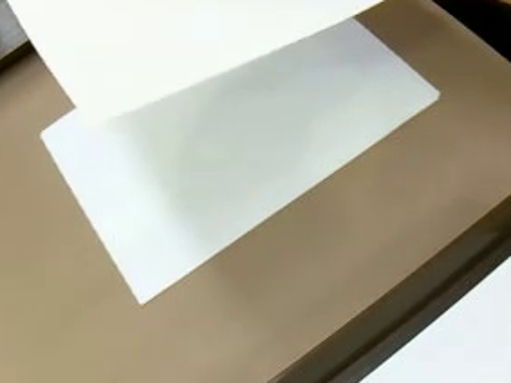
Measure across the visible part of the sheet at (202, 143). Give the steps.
Physical size ≈ 29.7 cm
Edges: (89, 219), (370, 32)
Size in pixels = √((370 - 89)² + (219 - 32)²) = 338 px
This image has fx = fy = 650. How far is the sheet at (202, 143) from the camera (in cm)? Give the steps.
Distance = focal length · physical size / size in pixels = 650 · 29.7 / 338 = 57.1 cm
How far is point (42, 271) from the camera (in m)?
0.526
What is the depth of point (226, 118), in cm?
55.2
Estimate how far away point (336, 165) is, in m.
0.512
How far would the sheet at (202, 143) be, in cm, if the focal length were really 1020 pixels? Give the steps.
Distance = focal length · physical size / size in pixels = 1020 · 29.7 / 338 = 89.6 cm
